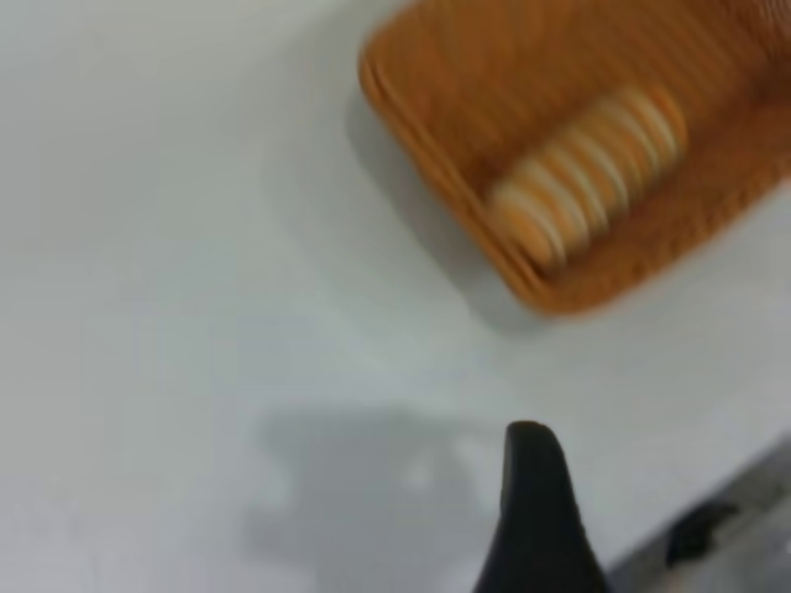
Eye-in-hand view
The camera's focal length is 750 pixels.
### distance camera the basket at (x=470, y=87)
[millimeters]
495 mm.

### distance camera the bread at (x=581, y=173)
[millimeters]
440 mm.

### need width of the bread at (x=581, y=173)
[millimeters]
63 mm.

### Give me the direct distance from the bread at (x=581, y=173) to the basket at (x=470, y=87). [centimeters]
10.4 cm.

